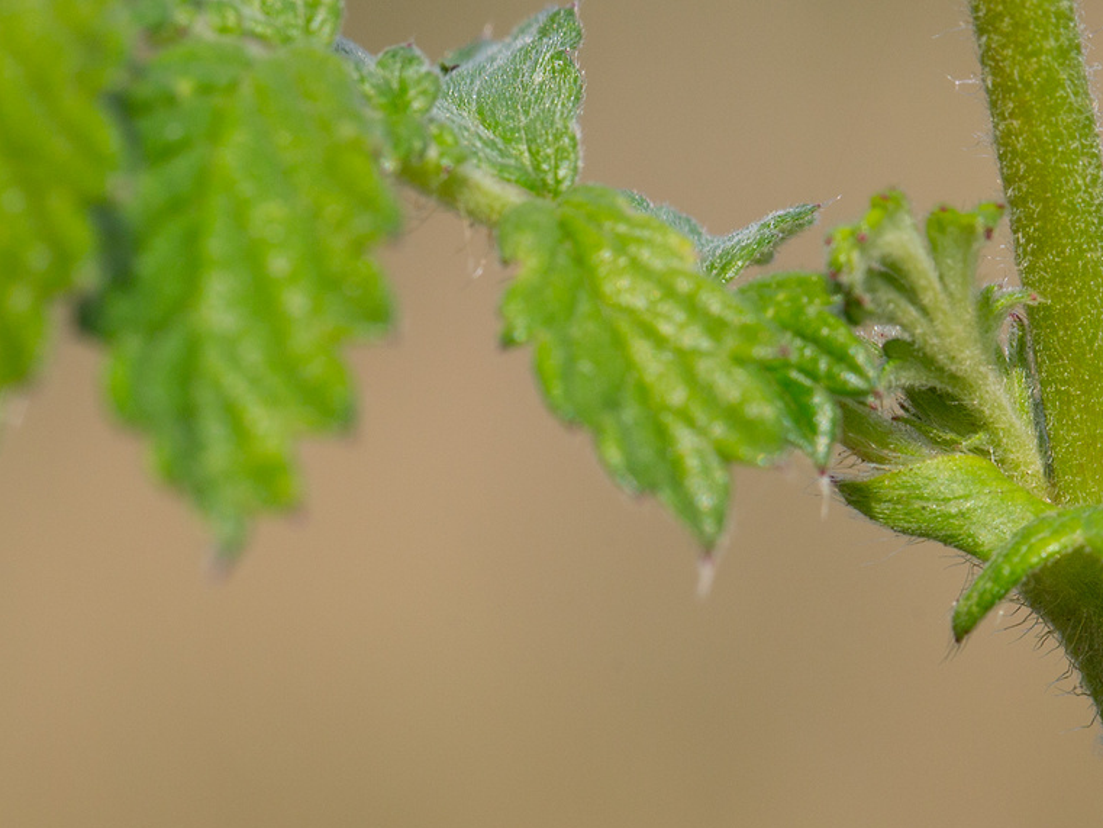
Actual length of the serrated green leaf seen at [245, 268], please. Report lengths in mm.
around 14 mm

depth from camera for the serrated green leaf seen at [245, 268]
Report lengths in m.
Its depth is about 0.071 m.

